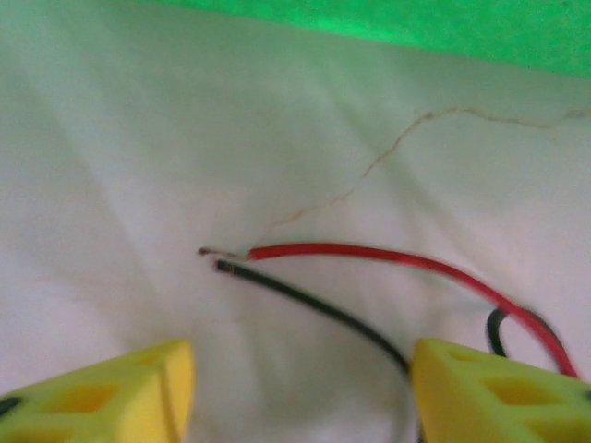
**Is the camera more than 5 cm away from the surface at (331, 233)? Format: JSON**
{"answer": true}

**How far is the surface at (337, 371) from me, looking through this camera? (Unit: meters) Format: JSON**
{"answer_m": 0.100}

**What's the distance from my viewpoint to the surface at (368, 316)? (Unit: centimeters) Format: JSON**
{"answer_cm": 10.1}

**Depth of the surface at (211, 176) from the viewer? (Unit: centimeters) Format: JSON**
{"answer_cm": 9.8}

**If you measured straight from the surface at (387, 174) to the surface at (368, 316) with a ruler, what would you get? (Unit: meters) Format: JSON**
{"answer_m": 0.040}

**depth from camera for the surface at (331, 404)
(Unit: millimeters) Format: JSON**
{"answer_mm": 100}

